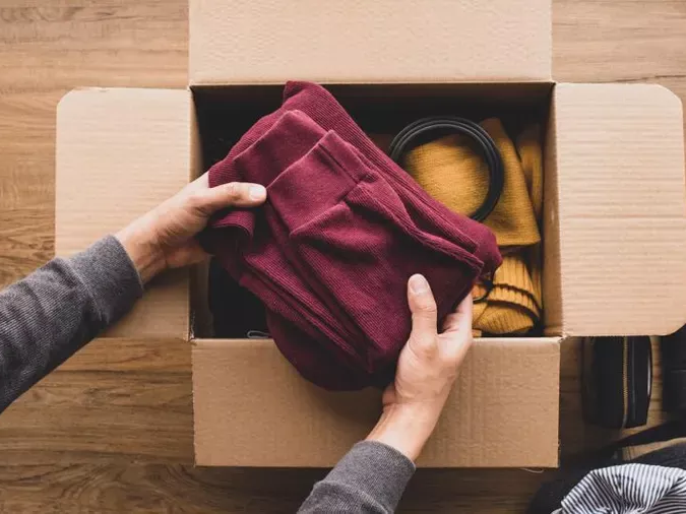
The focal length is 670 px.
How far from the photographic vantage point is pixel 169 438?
1.01 meters

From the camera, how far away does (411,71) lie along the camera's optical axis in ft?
2.17

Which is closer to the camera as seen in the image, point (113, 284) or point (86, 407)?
point (113, 284)

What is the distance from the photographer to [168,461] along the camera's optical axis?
101 centimetres

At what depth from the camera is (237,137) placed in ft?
2.68

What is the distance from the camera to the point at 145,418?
102cm

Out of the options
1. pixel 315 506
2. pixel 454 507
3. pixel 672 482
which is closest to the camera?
pixel 315 506

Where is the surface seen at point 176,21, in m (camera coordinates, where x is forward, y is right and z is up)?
(1.05, -0.26, 0.37)

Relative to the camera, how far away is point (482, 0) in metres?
0.66

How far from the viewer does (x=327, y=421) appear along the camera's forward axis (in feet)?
2.19

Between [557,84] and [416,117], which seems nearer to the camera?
[557,84]

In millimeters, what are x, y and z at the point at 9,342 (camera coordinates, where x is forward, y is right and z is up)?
(614, -300, -78)

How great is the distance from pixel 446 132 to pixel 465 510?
0.58 m

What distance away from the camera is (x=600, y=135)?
2.11 feet

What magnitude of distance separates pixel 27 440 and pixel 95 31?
636mm

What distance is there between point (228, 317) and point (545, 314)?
357 mm

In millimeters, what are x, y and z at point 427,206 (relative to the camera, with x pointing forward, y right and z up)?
(618, 79, 47)

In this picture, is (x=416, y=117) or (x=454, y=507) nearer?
(x=416, y=117)

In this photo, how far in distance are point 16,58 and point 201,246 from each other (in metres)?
0.62

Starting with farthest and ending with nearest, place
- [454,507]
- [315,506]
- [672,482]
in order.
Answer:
1. [454,507]
2. [672,482]
3. [315,506]

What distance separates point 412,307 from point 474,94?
0.89 ft

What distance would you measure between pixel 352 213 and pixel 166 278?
0.70ft

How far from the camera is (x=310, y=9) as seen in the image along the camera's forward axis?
0.66 metres
